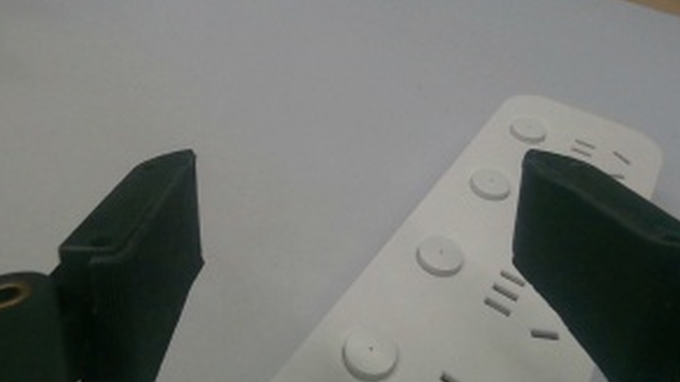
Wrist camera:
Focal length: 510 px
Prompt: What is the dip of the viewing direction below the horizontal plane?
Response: 44°

